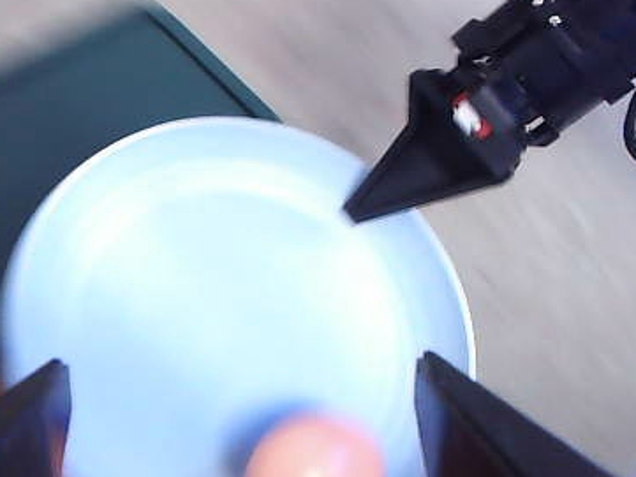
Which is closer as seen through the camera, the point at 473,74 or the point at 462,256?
the point at 473,74

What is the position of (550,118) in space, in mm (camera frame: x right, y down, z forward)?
(96, -50, 340)

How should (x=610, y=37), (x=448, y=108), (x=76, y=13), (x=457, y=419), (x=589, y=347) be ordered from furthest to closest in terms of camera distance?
1. (x=76, y=13)
2. (x=589, y=347)
3. (x=448, y=108)
4. (x=610, y=37)
5. (x=457, y=419)

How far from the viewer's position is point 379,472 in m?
0.307

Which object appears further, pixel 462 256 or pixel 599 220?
pixel 599 220

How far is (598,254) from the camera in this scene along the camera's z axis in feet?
1.800

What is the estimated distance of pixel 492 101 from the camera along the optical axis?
334mm

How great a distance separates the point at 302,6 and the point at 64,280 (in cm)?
36.3

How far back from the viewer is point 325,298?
35.5 centimetres

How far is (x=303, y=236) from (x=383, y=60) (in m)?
0.275

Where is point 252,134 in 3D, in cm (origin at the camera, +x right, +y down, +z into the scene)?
(-2.9, -4.6, 35.4)

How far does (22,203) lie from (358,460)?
0.263 m

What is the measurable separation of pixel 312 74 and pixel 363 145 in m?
0.068

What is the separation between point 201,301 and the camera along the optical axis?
1.104 feet

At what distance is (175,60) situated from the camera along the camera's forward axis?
542 millimetres

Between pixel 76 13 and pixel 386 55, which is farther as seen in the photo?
pixel 386 55

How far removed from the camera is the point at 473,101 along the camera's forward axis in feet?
1.094

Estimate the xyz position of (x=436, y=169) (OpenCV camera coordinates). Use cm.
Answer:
(5.2, -3.0, 35.4)

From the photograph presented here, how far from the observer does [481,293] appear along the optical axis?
511 mm

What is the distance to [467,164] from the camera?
0.345 meters

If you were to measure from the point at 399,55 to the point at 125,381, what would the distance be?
375mm

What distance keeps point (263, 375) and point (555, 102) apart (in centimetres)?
16.4

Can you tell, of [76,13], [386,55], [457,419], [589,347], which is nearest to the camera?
[457,419]
